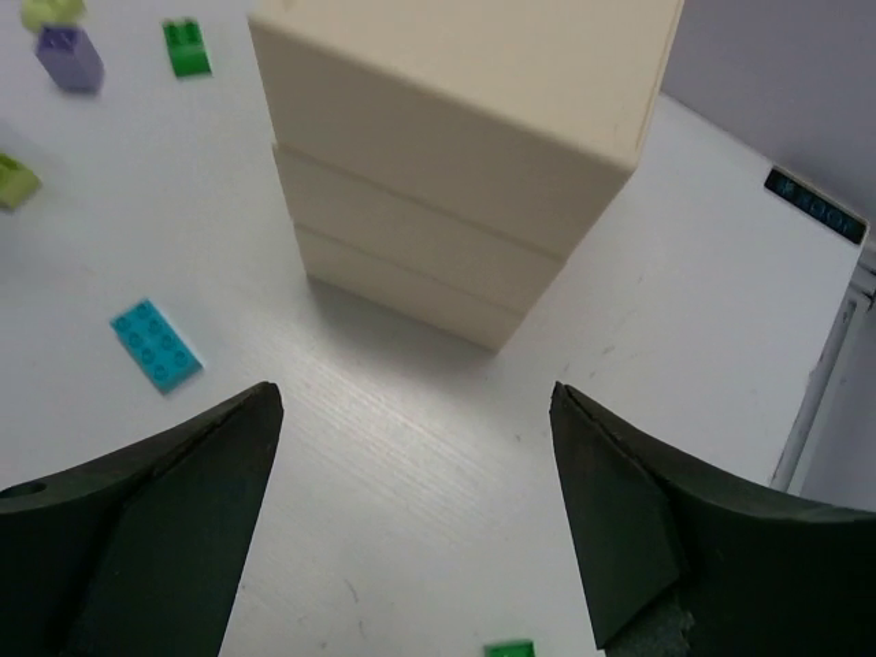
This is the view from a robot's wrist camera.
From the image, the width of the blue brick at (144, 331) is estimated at 32 millimetres.
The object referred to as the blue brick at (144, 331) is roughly 68 millimetres long.
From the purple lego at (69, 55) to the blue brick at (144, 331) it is 247 millimetres.
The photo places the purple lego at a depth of 433 millimetres.
